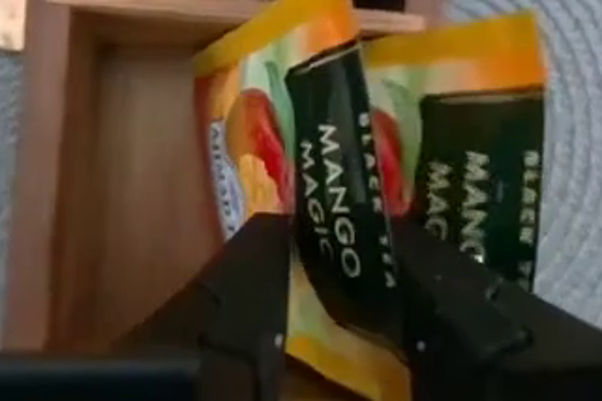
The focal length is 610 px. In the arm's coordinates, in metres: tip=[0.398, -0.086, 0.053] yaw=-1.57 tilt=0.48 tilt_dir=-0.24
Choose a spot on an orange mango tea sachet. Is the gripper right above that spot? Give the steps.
Orange mango tea sachet: pixel (302, 188)
Spot straight below the gripper: (327, 227)
Offset right in the picture ≈ -0.007 m
Offset up in the picture ≈ 0.007 m
Picture right, in the arm's axes = (cos(yaw), sin(yaw)) = (cos(-1.57), sin(-1.57)) = (0.001, -1.000)
Picture up, in the arm's axes = (-sin(yaw), cos(yaw)) = (1.000, 0.001)
Move = offset right × picture right + offset up × picture up = -0.007 × (0.001, -1.000) + 0.007 × (1.000, 0.001) = (0.007, 0.007) m
Target = tip + move = (0.398, -0.086) + (0.007, 0.007) = (0.405, -0.079) m
Length of the move = √(0.007² + 0.007²) = 0.010 m
Lined up (within 0.02 m)? 0.010 < 0.02, so yes
